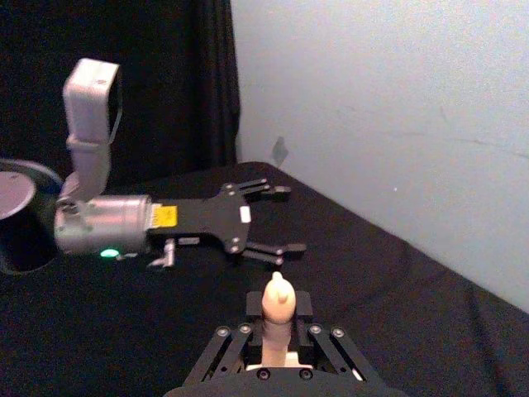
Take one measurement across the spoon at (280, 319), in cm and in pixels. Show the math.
Real size ≈ 1.2 cm
Edge pixels: (263, 319), (291, 319)
Size in pixels = 291 - 263 = 28 px
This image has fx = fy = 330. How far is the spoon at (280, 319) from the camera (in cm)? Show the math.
Depth = focal length * real size / size in pixels = 330 * 1.2 / 28 = 14.1 cm
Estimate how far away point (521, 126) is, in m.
0.35
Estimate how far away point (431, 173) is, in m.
0.46
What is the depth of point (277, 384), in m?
0.09
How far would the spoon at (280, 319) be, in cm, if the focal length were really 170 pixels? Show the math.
Depth = focal length * real size / size in pixels = 170 * 1.2 / 28 = 7.3 cm
